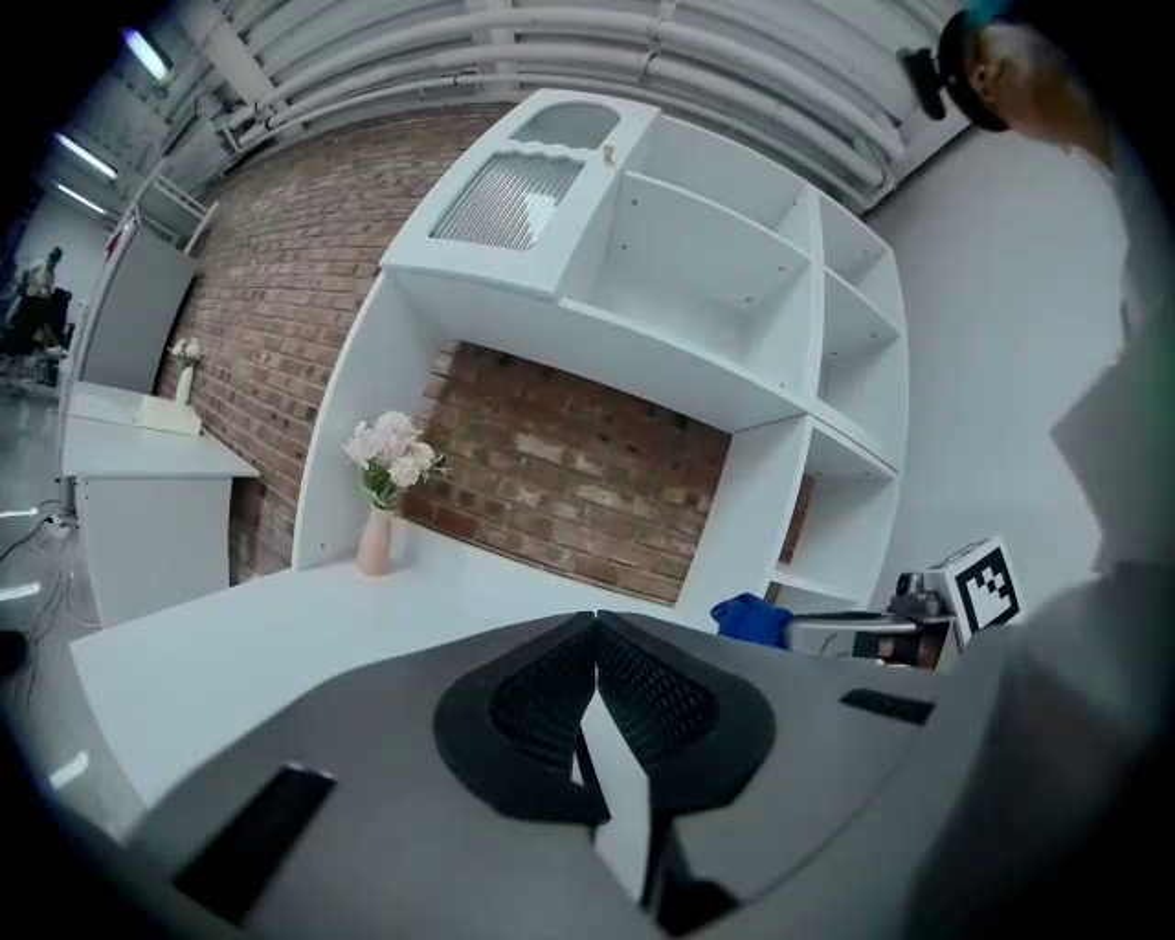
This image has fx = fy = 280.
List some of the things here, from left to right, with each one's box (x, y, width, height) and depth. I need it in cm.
1. white flower bouquet: [343, 411, 99, 99], 35.8 cm
2. pink vase: [356, 507, 37, 69], 41.5 cm

